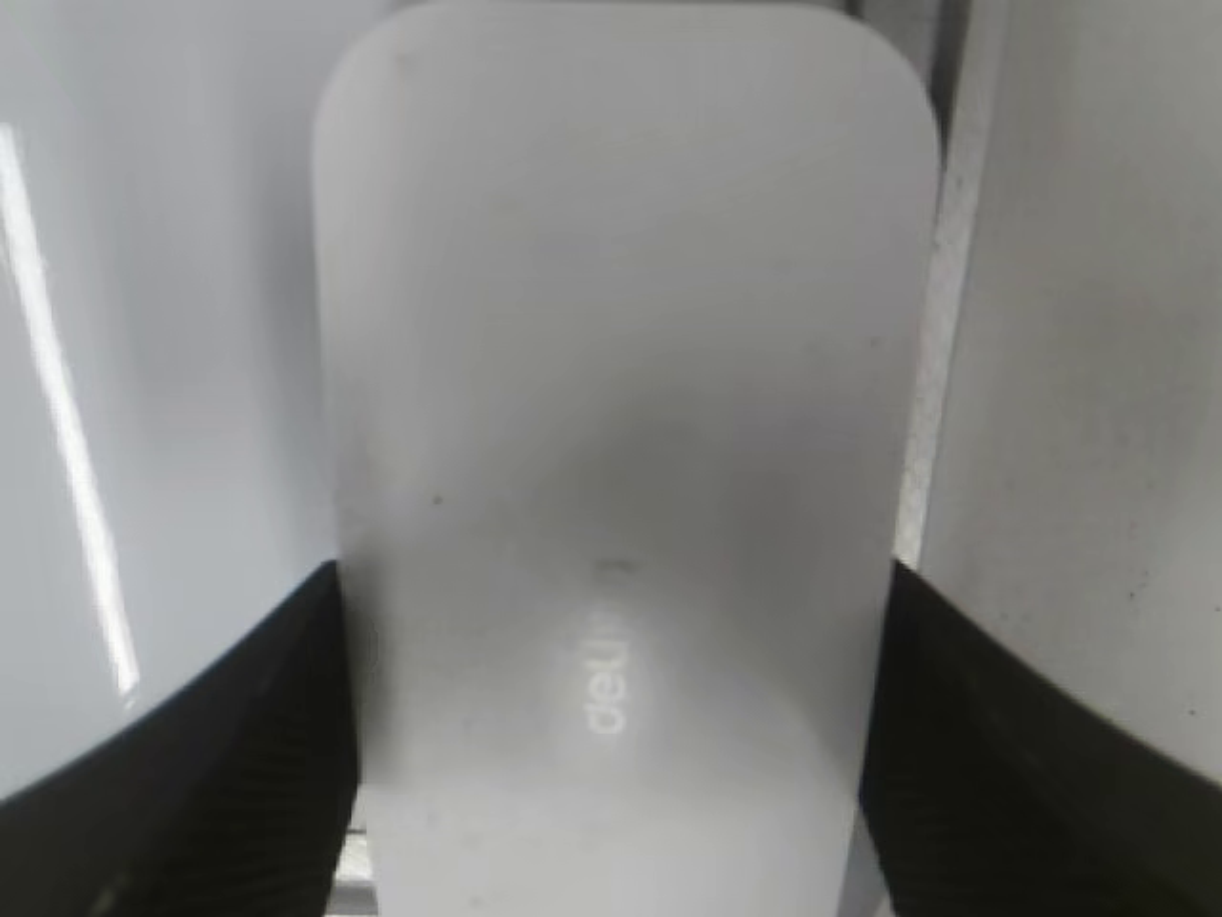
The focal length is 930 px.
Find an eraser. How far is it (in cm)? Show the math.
Pixel: (611, 478)
Edge pixels: (338, 458), (902, 458)
Size in the image = 902 − 338 = 564 px
True size ≈ 6.0 cm
Depth = focal length × true size / size in the image = 930 × 6.0 / 564 = 9.9 cm
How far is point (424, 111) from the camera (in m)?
0.091
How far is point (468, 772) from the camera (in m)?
0.111
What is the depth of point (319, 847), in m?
0.096
